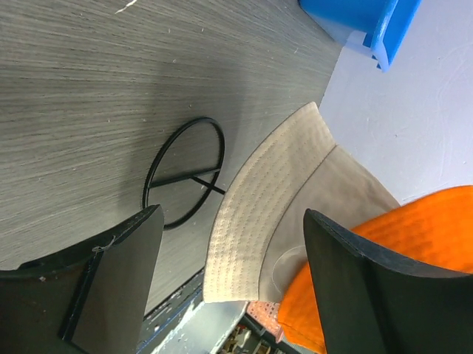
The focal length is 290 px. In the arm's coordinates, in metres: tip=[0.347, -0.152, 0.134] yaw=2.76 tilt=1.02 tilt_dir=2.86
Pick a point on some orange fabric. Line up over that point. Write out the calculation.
Orange fabric: at (427, 230)
Spot straight below the gripper: (77, 132)
Offset right in the picture: about 0.086 m
Offset up in the picture: about -0.043 m
Picture right, in the arm's axes = (cos(yaw), sin(yaw)) = (cos(2.76), sin(2.76)) = (-0.928, 0.372)
Picture up, in the arm's axes = (-sin(yaw), cos(yaw)) = (-0.372, -0.928)
Move = offset right * picture right + offset up * picture up = 0.086 * (-0.928, 0.372) + (-0.043) * (-0.372, -0.928) = (-0.064, 0.072) m
New position = tip + move = (0.347, -0.152) + (-0.064, 0.072) = (0.283, -0.080) m
Distance to move = sqrt((-0.064)^2 + 0.072^2) = 0.096 m
Lined up to begin with (within 0.02 m)? 0.096 >= 0.02, so no
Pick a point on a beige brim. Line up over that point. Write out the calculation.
Beige brim: at (298, 171)
Spot straight below the gripper: (77, 132)
Offset right in the picture: about 0.095 m
Offset up in the picture: about -0.046 m
Picture right, in the arm's axes = (cos(yaw), sin(yaw)) = (cos(2.76), sin(2.76)) = (-0.928, 0.372)
Picture up, in the arm's axes = (-sin(yaw), cos(yaw)) = (-0.372, -0.928)
Move = offset right * picture right + offset up * picture up = 0.095 * (-0.928, 0.372) + (-0.046) * (-0.372, -0.928) = (-0.071, 0.078) m
New position = tip + move = (0.347, -0.152) + (-0.071, 0.078) = (0.276, -0.074) m
Distance to move = sqrt((-0.071)^2 + 0.078^2) = 0.105 m
Lined up to begin with (within 0.02 m)? 0.105 >= 0.02, so no
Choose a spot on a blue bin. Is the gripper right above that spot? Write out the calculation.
Blue bin: at (372, 27)
Spot straight below the gripper: (77, 132)
Offset right in the picture: about 0.317 m
Offset up in the picture: about 0.004 m
Picture right, in the arm's axes = (cos(yaw), sin(yaw)) = (cos(2.76), sin(2.76)) = (-0.928, 0.372)
Picture up, in the arm's axes = (-sin(yaw), cos(yaw)) = (-0.372, -0.928)
Move = offset right * picture right + offset up * picture up = 0.317 * (-0.928, 0.372) + 0.004 * (-0.372, -0.928) = (-0.296, 0.114) m
New position = tip + move = (0.347, -0.152) + (-0.296, 0.114) = (0.051, -0.038) m
Distance to move = sqrt((-0.296)^2 + 0.114^2) = 0.317 m
Lined up (within 0.02 m)? 0.317 >= 0.02, so no
